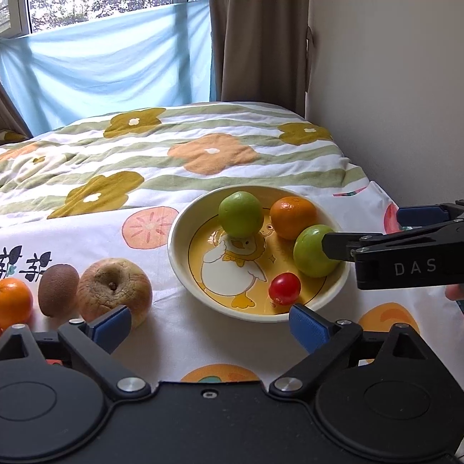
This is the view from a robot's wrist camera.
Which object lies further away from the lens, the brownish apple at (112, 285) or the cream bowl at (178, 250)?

The farther one is the cream bowl.

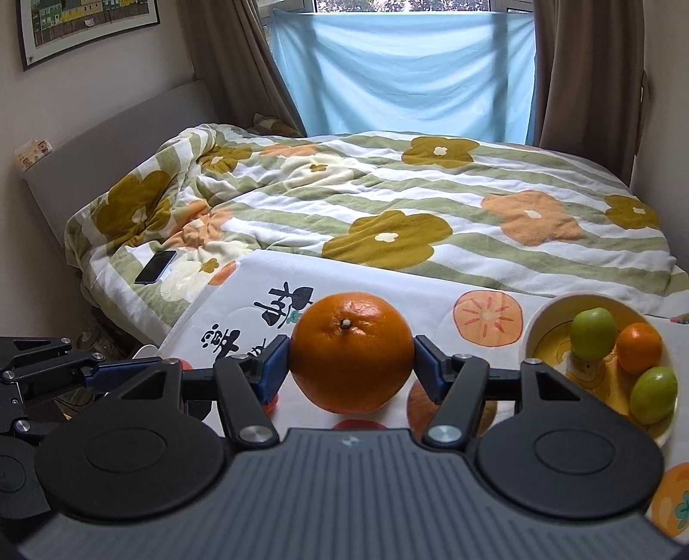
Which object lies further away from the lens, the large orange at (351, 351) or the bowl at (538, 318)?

The farther one is the bowl.

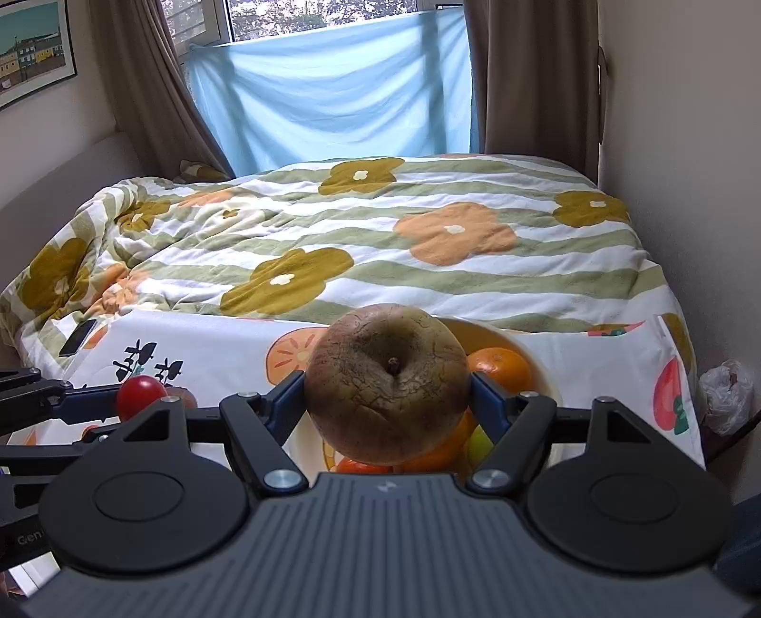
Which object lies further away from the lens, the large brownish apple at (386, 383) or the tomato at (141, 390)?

The farther one is the tomato.

